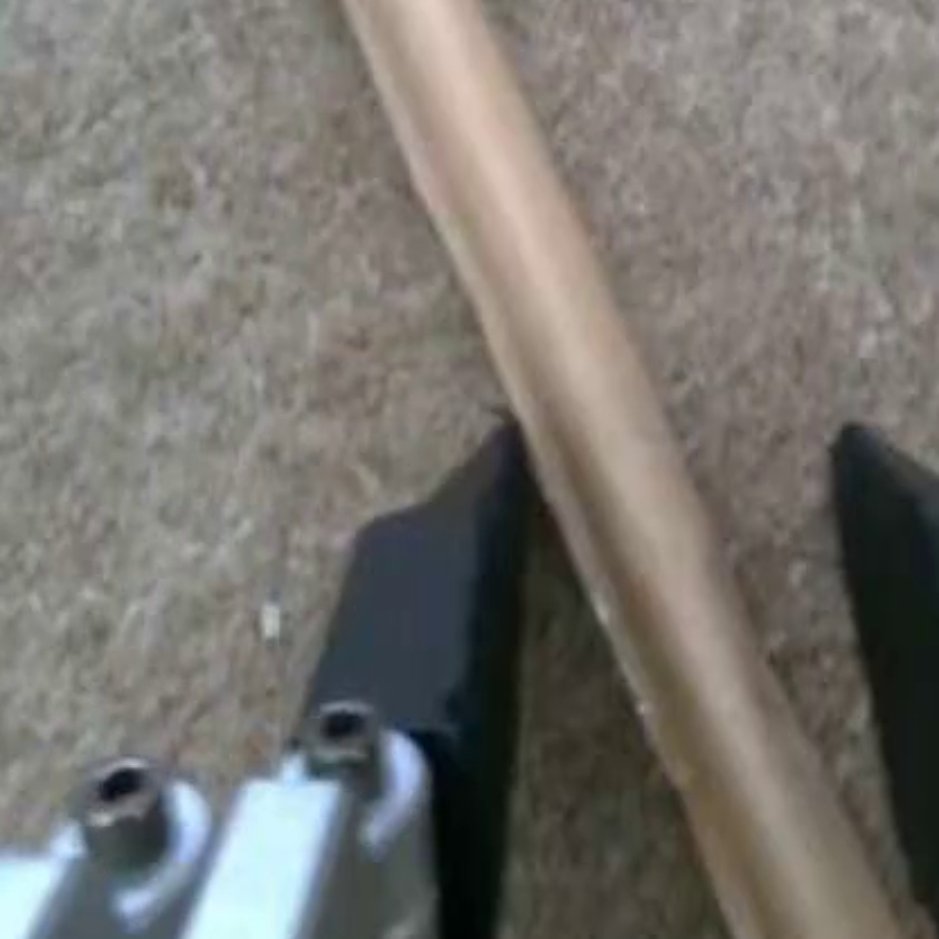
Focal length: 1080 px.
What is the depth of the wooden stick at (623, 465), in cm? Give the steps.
Physical size ≈ 1.6 cm
Opposite edges: (548, 500), (677, 440)
Apparent size = √((677 - 548)² + (500 - 440)²) = 142 px
Distance = focal length · physical size / apparent size = 1080 · 1.6 / 142 = 12.2 cm
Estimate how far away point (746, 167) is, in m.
0.141
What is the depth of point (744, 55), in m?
0.145
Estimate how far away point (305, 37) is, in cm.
15.3
